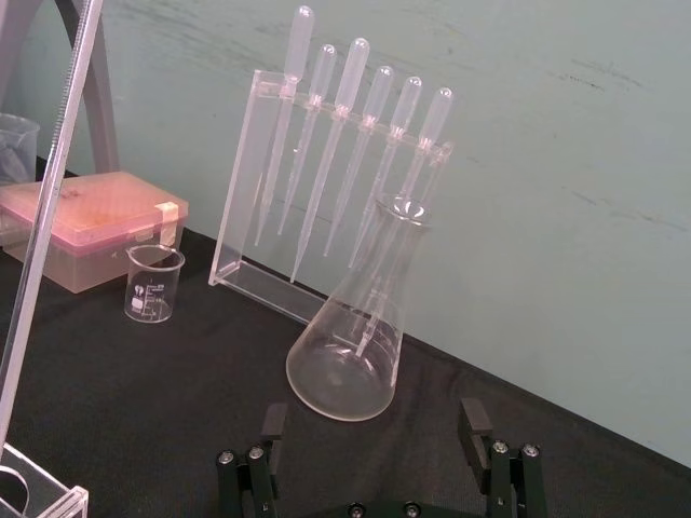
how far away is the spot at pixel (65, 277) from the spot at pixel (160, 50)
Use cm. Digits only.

53.4

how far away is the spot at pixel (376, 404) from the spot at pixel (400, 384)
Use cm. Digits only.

5.2

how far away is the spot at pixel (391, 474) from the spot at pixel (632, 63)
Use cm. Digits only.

53.1

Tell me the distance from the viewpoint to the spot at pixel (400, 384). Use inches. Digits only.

13.9

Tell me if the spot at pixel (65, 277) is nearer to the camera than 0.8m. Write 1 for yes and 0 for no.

1

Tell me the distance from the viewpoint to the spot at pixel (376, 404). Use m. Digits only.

0.306

